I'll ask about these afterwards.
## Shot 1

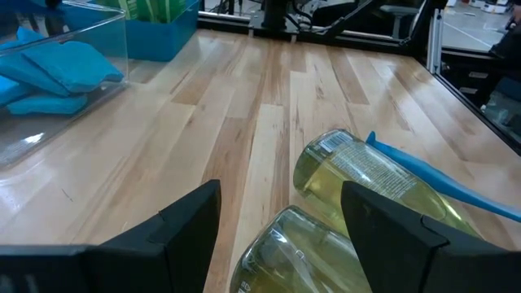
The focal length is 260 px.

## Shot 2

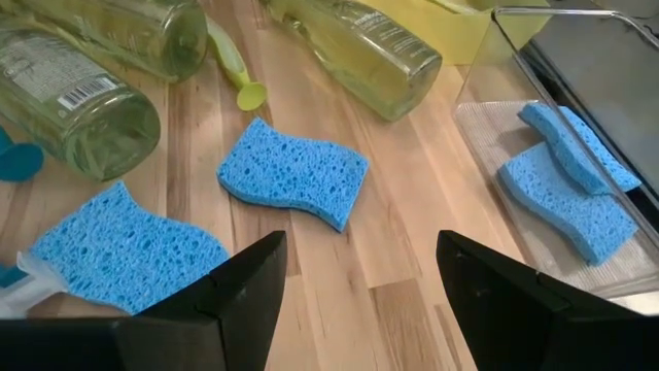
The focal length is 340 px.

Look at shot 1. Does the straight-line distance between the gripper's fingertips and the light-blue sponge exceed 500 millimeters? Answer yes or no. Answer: no
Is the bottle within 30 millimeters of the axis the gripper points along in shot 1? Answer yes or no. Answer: no
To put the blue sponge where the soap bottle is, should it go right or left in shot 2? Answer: left
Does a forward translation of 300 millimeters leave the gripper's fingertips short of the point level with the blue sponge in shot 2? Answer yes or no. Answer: no
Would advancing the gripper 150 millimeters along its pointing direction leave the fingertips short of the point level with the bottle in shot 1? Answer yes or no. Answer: no
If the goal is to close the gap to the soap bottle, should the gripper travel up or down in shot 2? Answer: up
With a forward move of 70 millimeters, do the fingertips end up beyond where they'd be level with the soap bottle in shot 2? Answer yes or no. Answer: no
